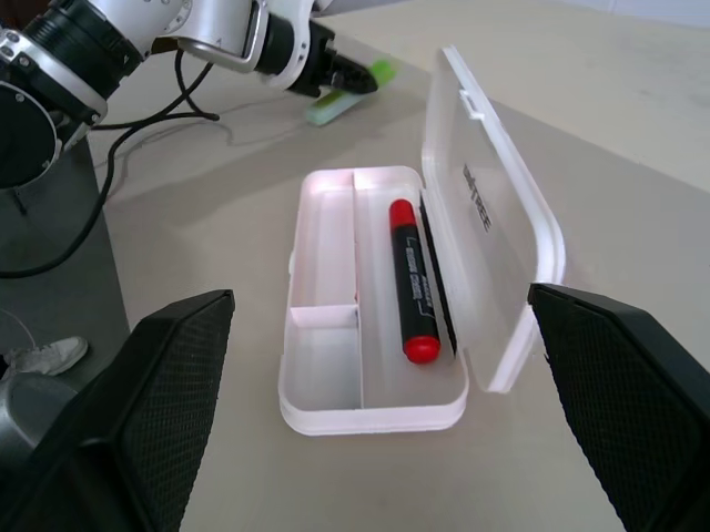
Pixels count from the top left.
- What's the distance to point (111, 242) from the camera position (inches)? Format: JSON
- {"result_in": 12.3}
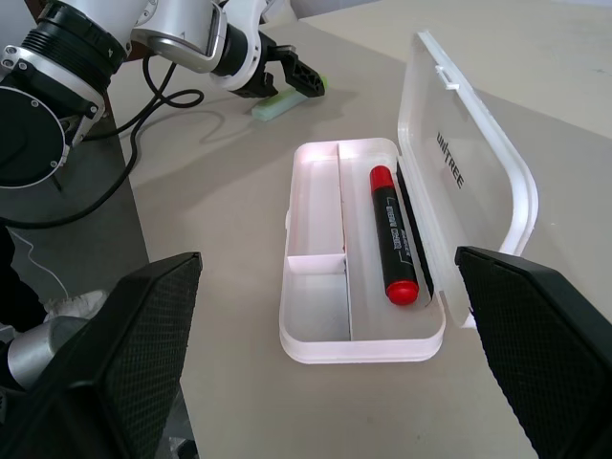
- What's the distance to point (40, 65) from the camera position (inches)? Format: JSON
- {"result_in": 9.5}
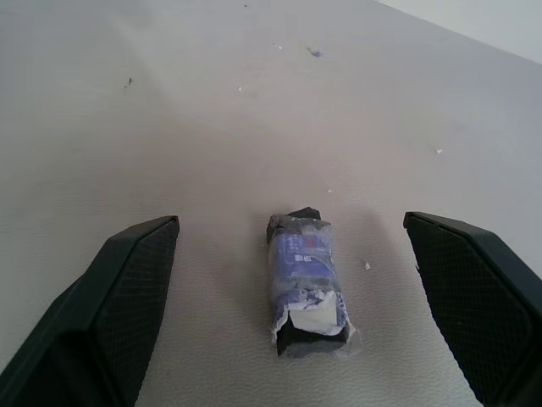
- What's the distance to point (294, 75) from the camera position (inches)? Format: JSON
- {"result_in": 6.8}
